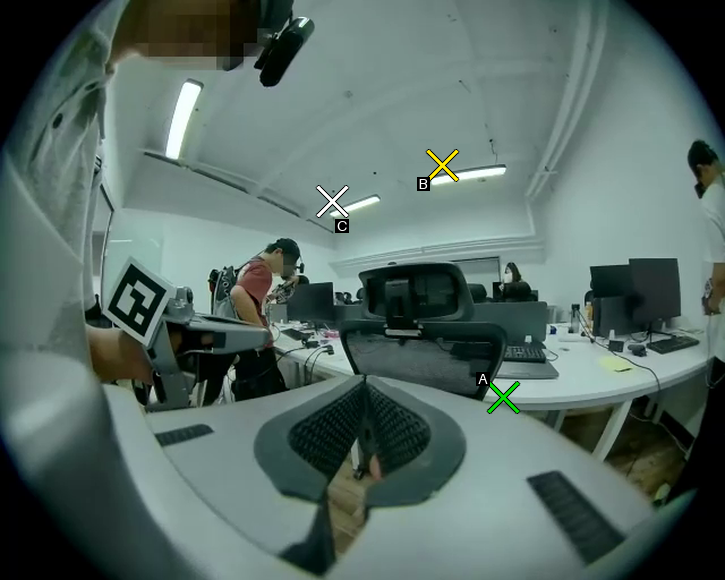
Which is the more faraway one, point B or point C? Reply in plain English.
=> Point C, it's more distant.
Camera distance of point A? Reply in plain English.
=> It's 1.3 feet away.
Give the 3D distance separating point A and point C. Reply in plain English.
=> Around 14.9 feet.
